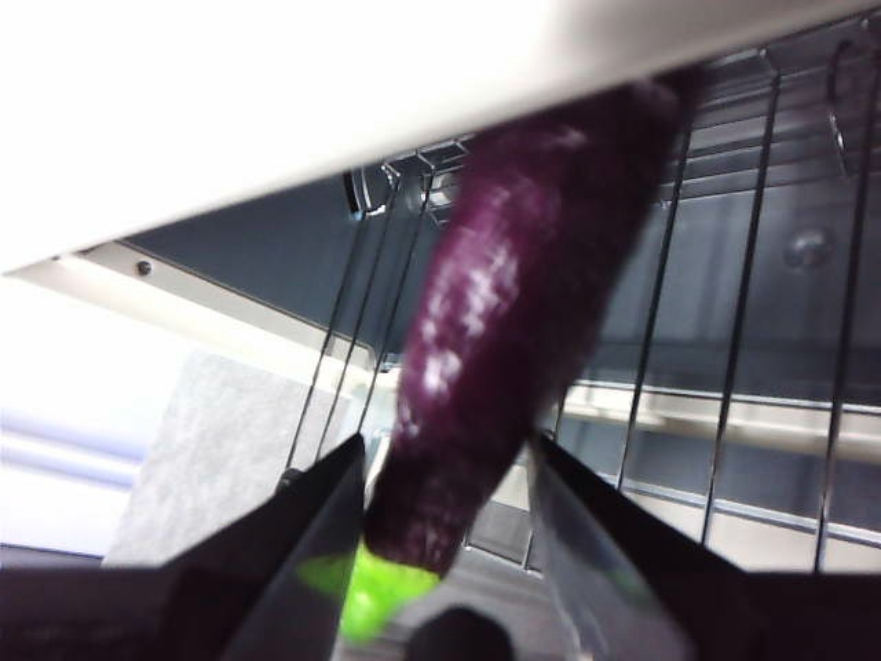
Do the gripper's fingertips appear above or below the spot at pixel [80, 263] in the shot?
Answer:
below
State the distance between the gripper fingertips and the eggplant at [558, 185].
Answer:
6.7 cm
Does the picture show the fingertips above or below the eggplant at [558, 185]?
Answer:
below
